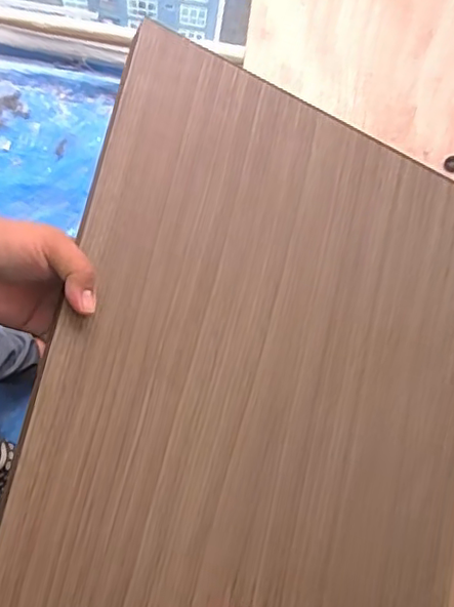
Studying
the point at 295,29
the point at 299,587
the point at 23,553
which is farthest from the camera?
the point at 295,29

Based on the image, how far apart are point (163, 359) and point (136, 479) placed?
3.73 inches

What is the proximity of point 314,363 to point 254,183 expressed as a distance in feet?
0.557

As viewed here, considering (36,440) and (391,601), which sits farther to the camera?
(391,601)

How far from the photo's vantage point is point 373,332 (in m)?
0.587

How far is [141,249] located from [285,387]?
6.95 inches

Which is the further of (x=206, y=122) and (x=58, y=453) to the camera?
(x=206, y=122)

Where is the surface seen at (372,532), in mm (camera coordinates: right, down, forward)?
(130, 208, 550)

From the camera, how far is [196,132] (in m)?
0.505

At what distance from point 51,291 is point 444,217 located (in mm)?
403

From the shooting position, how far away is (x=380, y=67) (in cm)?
72.6

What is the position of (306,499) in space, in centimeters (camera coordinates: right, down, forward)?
(6.8, 17.2, 52.5)

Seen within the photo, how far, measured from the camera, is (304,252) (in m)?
0.548

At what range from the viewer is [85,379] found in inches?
17.02

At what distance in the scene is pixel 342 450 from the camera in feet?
1.819

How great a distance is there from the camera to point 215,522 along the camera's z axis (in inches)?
18.33

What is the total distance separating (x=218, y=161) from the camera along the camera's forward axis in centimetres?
51.5

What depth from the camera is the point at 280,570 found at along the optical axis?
1.637ft

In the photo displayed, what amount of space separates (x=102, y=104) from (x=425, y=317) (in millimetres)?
990

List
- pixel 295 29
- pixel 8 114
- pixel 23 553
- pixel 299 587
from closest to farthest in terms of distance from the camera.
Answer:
pixel 23 553, pixel 299 587, pixel 295 29, pixel 8 114

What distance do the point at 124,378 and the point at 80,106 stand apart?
3.460 feet

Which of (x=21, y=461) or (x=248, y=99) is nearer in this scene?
(x=21, y=461)

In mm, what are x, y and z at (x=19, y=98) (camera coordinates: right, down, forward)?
(-471, -461, 1329)
